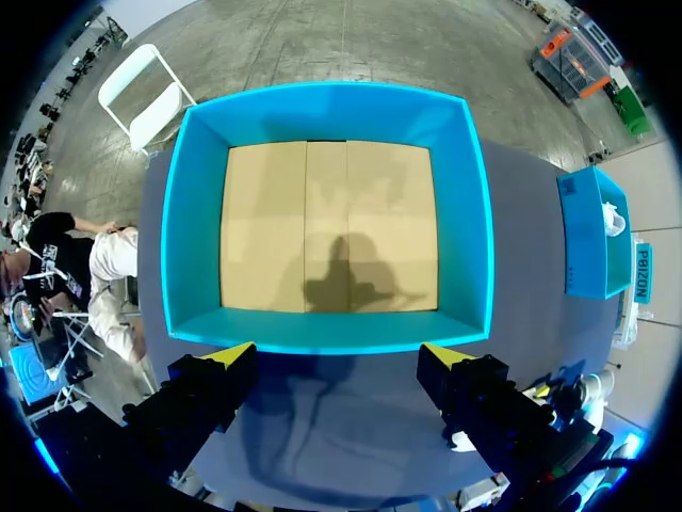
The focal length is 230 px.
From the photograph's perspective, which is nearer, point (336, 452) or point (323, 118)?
point (323, 118)

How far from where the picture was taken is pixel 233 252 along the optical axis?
0.337 m

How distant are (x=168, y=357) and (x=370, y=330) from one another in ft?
1.374

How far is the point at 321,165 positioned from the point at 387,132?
0.119m

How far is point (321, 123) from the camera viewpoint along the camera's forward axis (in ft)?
0.943

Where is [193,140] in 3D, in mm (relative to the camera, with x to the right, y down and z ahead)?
(-201, -166, 229)

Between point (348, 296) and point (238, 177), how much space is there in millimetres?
269

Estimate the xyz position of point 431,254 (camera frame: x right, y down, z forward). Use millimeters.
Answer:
(147, -11, 341)

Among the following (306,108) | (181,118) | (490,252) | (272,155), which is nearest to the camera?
(490,252)

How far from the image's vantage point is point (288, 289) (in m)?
0.338

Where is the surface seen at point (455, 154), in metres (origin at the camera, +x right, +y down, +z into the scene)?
(0.158, -0.146, 0.253)

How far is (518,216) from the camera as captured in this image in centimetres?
34.5

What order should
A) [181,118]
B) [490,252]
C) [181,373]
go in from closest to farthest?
[181,373] < [490,252] < [181,118]

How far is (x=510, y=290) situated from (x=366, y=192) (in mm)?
338

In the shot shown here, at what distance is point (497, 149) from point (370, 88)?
0.327m

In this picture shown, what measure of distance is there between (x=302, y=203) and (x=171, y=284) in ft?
0.731

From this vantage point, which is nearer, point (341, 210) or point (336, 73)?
point (341, 210)

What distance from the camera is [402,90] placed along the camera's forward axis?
0.204m

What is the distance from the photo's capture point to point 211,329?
22.8 centimetres

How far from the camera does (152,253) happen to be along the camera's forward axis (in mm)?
338

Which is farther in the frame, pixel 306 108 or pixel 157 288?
pixel 157 288

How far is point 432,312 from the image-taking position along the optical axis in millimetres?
328

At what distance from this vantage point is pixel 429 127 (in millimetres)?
275
